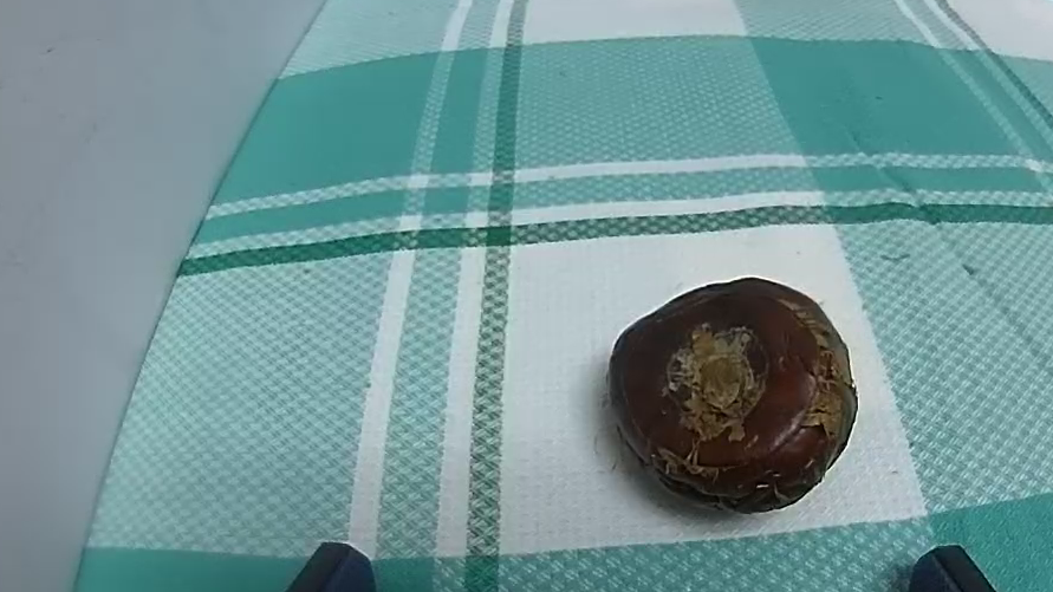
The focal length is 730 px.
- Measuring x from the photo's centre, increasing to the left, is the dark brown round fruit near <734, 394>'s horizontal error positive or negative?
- Negative
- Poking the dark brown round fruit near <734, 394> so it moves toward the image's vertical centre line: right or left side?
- Right
